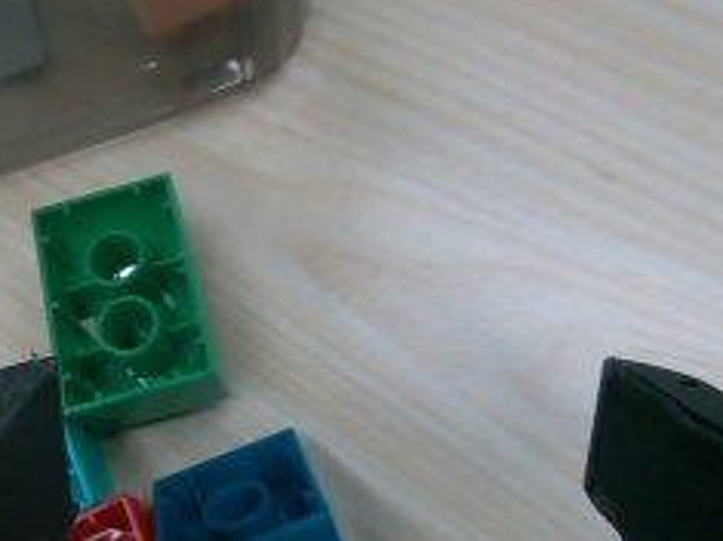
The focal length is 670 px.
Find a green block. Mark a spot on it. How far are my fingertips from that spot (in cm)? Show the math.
Where the fingertips would meet: pixel (322, 385), depth ≈ 11.2 cm
Green block: pixel (124, 299), depth ≈ 13.9 cm
Ahead = object depth − fingertip depth = 13.9 − 11.2 = 2.7 cm
Right of the fingertips ≈ -3.9 cm
Down from the fingertips ≈ -1.6 cm
Straight-line distance = √(ahead² + right² + down²) = √(2.7² + (-3.9)² + (-1.6)²) = 5.0 cm
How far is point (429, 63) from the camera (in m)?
0.179
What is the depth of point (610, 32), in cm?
17.8
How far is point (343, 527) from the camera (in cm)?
14.3
